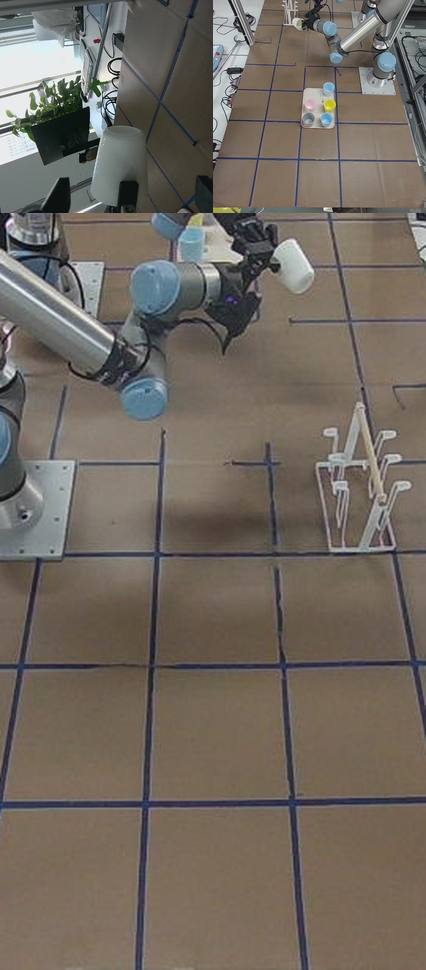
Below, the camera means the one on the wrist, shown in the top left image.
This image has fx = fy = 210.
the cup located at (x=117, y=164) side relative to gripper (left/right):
left
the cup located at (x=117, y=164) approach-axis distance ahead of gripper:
8 centimetres
